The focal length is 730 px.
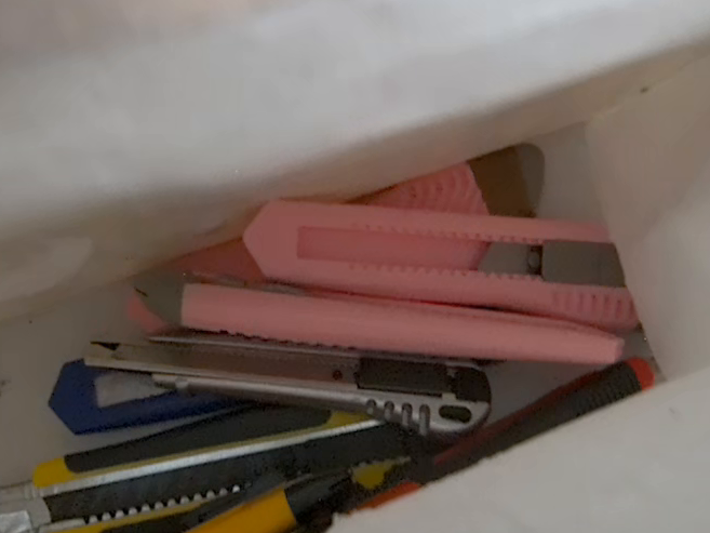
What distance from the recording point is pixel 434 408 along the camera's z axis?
0.773ft

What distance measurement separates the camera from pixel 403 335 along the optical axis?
225 millimetres

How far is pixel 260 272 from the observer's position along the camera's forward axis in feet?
0.77

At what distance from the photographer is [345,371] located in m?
0.24

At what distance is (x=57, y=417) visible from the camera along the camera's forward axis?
0.24 meters

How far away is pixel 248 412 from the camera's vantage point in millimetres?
239

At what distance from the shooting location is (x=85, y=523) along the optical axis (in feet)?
0.76

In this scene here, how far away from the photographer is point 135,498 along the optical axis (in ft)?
0.77

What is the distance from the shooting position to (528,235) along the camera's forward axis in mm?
244
